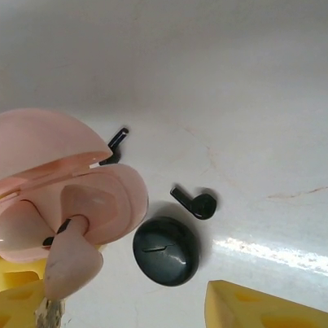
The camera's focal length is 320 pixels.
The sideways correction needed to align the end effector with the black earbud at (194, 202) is 39 mm to the right.
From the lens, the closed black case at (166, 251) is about 211 mm away.
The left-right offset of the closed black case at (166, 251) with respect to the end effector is 22 mm to the right.
